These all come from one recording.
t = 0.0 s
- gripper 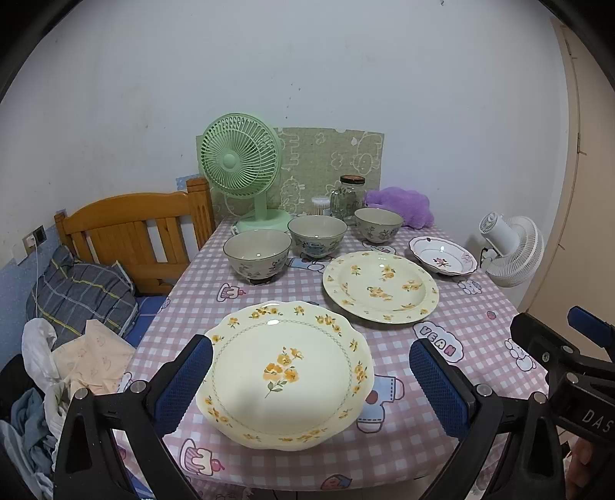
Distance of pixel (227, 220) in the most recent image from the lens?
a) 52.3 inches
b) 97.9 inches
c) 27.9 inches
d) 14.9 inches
c)
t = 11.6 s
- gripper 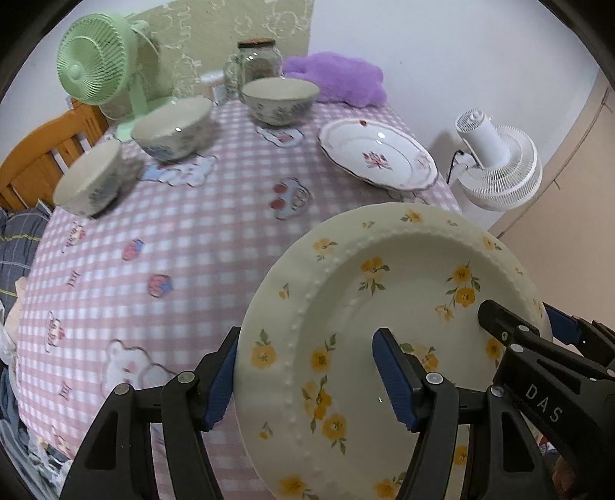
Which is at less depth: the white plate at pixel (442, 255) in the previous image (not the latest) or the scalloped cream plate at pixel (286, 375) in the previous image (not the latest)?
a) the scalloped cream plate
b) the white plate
a)
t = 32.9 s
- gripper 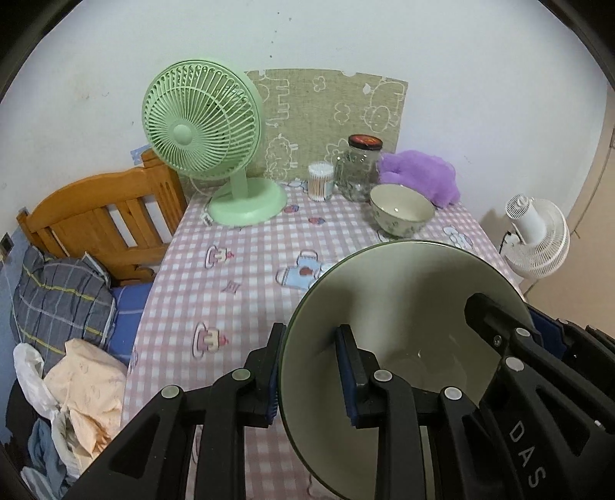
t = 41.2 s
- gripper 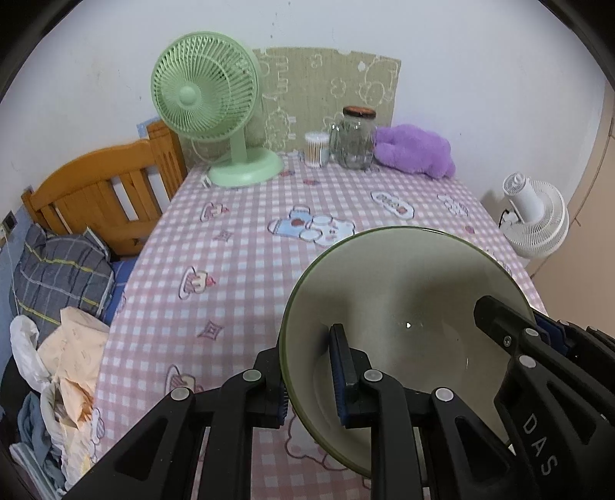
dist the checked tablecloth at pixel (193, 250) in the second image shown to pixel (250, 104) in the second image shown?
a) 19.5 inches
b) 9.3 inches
b)
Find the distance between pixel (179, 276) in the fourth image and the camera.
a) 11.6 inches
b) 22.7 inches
a)
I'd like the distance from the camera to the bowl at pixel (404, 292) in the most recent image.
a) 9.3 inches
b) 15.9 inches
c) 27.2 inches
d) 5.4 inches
d)
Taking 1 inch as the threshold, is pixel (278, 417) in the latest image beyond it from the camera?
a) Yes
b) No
a)
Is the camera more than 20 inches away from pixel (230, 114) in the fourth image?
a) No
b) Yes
a)
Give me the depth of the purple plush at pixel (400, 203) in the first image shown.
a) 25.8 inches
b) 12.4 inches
a)
